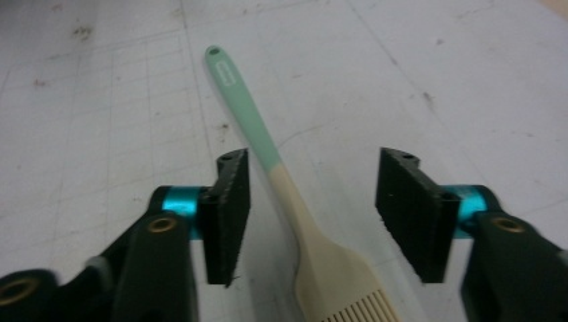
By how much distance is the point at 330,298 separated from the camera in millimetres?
111

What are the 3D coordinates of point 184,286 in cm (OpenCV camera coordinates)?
(-1.7, 2.2, 5.0)

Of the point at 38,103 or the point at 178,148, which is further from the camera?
the point at 38,103

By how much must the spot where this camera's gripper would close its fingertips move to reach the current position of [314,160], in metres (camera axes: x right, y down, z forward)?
(0.007, -0.007, 0.038)

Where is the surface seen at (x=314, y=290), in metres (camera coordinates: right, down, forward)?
(0.012, 0.051, 0.113)

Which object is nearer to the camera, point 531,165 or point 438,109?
point 531,165

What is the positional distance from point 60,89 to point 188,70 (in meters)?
0.084

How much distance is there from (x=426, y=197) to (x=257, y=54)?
0.526 feet

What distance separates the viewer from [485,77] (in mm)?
176

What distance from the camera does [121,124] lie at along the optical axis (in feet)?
0.560

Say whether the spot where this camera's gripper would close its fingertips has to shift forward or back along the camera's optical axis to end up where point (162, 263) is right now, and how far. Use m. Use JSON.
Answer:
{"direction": "back", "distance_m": 0.058}

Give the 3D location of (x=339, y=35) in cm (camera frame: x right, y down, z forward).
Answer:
(3.9, -8.8, 20.5)

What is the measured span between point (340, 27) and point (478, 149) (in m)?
0.124

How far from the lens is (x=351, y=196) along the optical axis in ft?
0.453

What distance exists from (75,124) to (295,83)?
0.134 meters

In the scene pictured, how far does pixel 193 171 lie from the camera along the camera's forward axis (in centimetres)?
15.1

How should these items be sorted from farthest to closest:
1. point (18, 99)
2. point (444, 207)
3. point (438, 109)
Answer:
point (18, 99), point (438, 109), point (444, 207)

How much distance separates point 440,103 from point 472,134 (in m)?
0.025

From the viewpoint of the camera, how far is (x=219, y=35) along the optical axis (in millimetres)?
212

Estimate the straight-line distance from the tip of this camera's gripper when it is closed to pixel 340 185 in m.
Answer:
0.035

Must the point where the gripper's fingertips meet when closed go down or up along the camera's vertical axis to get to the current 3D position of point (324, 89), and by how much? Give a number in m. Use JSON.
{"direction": "up", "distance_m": 0.050}

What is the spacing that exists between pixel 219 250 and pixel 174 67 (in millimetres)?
163

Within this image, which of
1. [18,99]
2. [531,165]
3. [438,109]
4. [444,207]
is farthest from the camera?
[18,99]

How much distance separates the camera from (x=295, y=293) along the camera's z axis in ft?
0.383

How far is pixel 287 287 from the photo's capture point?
0.118 m

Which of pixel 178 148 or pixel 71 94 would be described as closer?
pixel 178 148

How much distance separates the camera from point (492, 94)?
0.168 metres
